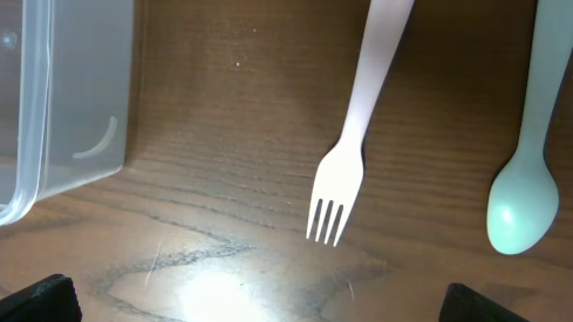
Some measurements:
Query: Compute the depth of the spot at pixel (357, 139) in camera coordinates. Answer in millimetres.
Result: ~219mm
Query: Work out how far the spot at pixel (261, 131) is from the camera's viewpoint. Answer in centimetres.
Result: ~22.4cm
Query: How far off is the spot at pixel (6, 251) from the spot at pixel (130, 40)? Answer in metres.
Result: ~0.168m
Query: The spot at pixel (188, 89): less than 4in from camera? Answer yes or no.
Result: no
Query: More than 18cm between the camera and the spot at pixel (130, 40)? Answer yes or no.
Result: yes
